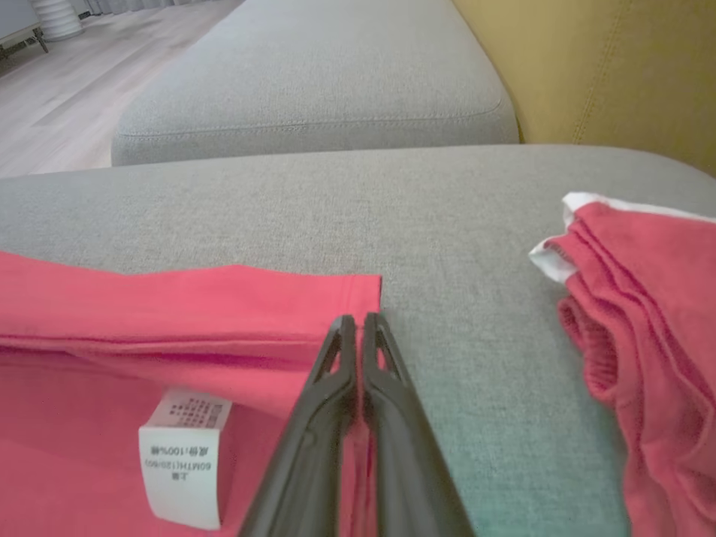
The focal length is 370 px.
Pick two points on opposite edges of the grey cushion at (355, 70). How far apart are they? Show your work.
Real size ≈ 48.4 cm
Edge pixels: (153, 82), (489, 63)
Size in the image = √((489 − 153)² + (82 − 63)²) = 337 px
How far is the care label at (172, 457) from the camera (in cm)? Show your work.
Real size ≈ 2.5 cm
Edge pixels: (140, 456), (219, 460)
Size in the image = √((219 − 140)² + (460 − 456)²) = 79 px
Depth = focal length × real size / size in the image = 370 × 2.5 / 79 = 11.7 cm
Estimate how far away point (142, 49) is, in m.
2.009
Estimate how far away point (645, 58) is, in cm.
32.9
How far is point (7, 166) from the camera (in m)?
1.187
